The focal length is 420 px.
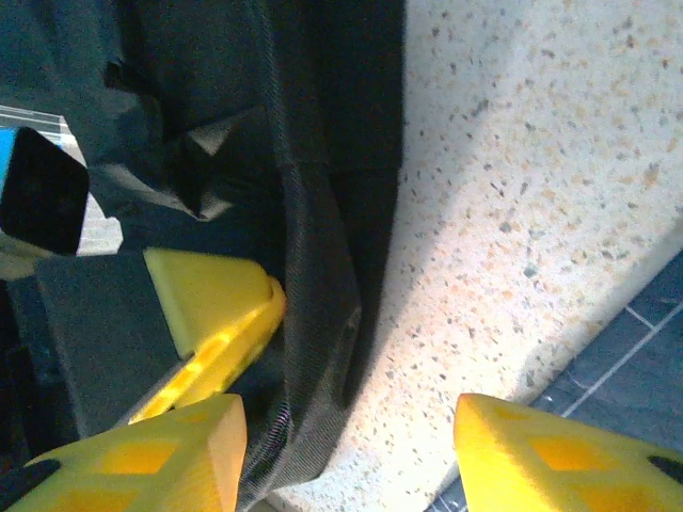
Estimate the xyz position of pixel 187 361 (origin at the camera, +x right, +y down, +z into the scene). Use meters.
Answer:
(-0.043, 0.028, 0.114)

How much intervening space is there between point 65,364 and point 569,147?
0.527 ft

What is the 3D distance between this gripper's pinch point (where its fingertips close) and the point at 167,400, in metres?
0.06

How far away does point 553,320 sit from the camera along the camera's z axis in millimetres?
134

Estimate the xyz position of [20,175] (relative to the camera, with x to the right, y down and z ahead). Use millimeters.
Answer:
(-118, -31, 152)

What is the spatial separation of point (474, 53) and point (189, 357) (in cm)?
14.0

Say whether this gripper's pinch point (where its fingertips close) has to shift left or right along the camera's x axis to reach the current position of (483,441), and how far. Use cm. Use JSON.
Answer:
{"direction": "right", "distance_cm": 2.4}

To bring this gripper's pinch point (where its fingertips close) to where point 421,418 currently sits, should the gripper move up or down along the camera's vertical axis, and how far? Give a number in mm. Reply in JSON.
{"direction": "down", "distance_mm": 32}

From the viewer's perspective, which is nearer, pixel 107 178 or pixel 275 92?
pixel 275 92

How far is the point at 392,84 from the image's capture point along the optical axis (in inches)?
6.56

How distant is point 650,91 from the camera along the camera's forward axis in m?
0.11

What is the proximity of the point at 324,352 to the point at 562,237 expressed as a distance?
86mm

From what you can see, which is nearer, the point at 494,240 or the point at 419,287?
the point at 494,240

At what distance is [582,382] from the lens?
122mm

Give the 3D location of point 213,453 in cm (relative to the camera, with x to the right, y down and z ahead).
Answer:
(-2.3, 3.4, 7.3)

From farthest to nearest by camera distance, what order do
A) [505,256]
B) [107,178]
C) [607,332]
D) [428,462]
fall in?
[107,178]
[428,462]
[505,256]
[607,332]

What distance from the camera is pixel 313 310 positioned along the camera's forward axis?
0.441 ft

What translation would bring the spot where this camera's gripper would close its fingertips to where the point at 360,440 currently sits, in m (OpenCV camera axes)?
(0.007, 0.052, 0.108)

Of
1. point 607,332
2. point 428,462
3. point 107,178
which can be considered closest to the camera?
point 607,332

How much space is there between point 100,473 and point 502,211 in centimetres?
13.3

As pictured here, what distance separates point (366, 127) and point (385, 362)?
0.10 meters

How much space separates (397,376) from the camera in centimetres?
18.3

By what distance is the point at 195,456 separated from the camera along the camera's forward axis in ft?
0.22

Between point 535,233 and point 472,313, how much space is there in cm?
3.7

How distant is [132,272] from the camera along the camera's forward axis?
12.0 centimetres

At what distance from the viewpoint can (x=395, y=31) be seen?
0.17 m

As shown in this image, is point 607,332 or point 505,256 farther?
point 505,256
